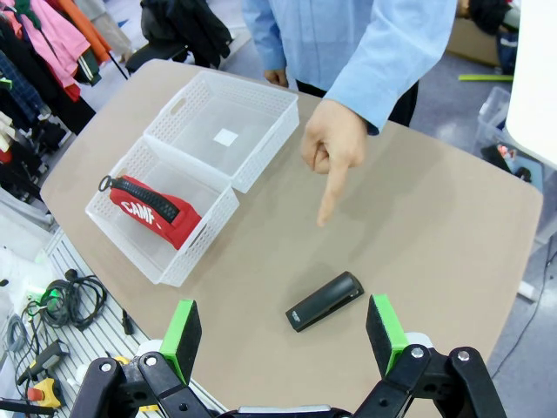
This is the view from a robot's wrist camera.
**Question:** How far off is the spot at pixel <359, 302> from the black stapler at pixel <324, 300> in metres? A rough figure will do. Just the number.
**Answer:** 0.07

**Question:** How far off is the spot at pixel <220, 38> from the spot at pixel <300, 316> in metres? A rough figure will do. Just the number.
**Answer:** 2.33

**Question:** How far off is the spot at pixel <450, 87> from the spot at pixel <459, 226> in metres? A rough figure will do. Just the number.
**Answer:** 1.71

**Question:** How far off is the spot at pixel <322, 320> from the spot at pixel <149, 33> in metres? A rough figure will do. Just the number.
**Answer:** 2.51

